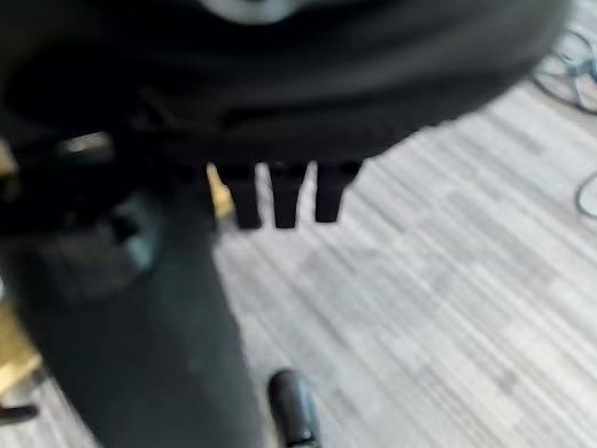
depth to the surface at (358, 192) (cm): 62.8
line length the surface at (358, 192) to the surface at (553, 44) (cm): 57.6
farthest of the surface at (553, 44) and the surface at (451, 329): surface at (451, 329)
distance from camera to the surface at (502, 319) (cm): 52.9
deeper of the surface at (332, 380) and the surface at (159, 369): surface at (332, 380)
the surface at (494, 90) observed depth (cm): 5.6
